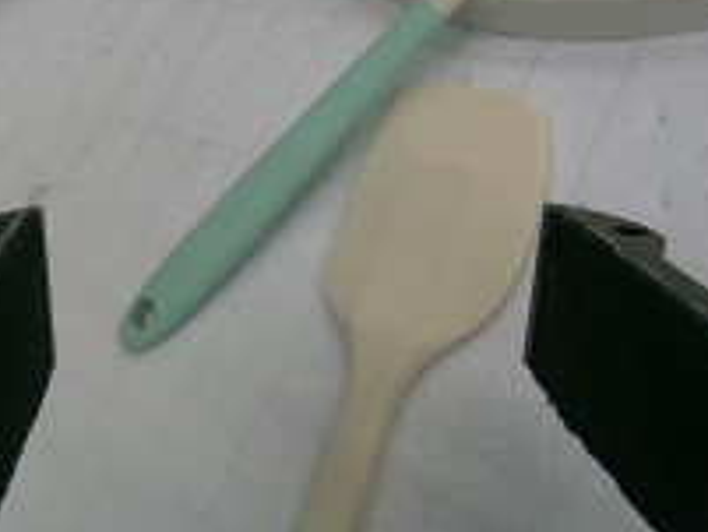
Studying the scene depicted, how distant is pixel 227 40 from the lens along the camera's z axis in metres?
0.219

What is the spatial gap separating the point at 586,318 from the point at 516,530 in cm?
5.5

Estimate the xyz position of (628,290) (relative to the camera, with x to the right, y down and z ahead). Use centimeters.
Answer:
(2.8, 0.2, 8.6)

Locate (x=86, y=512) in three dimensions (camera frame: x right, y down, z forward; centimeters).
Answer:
(-5.8, 5.4, 16.2)

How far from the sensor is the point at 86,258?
19.8cm

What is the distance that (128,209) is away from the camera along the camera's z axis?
0.201 meters

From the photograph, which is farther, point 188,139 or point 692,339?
point 188,139

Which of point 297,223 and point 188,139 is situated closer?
point 297,223

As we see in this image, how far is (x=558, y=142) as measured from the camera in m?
0.167

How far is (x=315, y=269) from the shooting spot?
0.172 metres

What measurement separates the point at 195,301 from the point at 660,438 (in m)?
0.113

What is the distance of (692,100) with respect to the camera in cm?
16.1

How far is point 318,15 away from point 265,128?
3.8cm

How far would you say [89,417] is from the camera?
0.173 meters

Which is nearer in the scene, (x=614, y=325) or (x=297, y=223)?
(x=614, y=325)

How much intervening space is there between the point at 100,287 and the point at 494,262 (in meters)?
0.098

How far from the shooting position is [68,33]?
0.253 meters

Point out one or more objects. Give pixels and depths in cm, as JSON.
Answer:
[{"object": "spatula", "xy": [442, 184], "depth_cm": 16.9}]
